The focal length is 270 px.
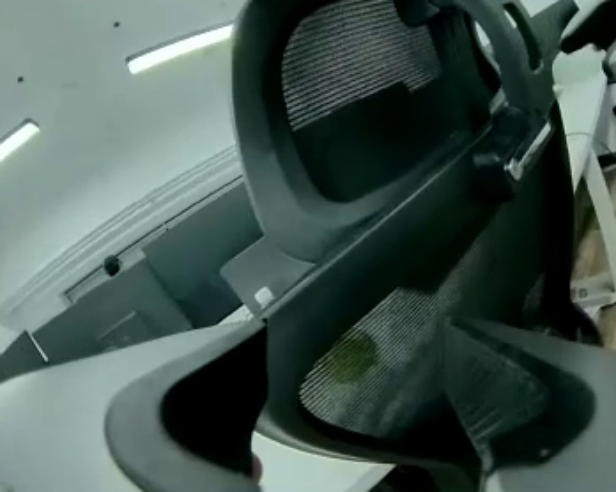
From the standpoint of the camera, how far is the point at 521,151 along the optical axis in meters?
0.126

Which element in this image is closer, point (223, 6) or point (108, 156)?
point (223, 6)

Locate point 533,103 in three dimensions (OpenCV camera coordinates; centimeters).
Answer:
(13.1, -8.0, 10.7)

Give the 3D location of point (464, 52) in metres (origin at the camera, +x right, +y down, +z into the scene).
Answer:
(0.116, -0.146, 0.146)

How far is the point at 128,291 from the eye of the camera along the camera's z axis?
0.891 metres

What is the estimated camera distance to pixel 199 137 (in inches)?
113.80

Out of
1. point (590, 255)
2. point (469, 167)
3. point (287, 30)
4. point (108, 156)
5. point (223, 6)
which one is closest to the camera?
point (287, 30)

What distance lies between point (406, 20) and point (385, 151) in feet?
0.312

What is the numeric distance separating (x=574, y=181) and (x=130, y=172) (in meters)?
3.447

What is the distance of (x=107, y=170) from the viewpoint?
2.514 metres

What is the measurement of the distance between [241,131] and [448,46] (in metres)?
0.162

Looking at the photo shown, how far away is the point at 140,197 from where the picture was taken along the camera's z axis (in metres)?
2.750

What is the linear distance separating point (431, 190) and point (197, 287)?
1001 mm

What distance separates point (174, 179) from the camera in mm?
2845

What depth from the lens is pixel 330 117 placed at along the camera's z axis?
15.3cm

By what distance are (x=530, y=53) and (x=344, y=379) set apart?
25.1 centimetres

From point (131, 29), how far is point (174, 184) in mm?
1643

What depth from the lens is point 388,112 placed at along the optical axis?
0.517 ft

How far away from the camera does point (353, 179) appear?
16.9 centimetres

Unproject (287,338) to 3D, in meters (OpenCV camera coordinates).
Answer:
(-0.011, 0.048, 0.140)

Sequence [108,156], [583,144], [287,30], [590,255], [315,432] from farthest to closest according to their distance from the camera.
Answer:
[108,156] > [590,255] > [583,144] > [315,432] > [287,30]

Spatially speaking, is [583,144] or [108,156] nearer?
[583,144]

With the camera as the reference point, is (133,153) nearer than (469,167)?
No
